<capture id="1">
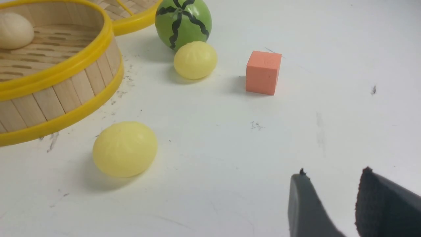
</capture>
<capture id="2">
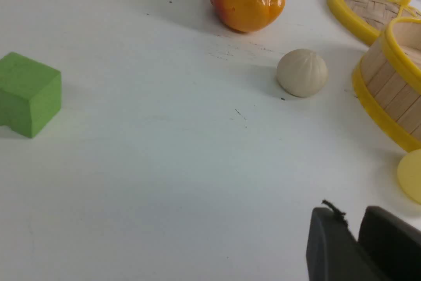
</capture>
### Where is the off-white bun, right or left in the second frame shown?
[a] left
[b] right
b

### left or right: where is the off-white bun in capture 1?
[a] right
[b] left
b

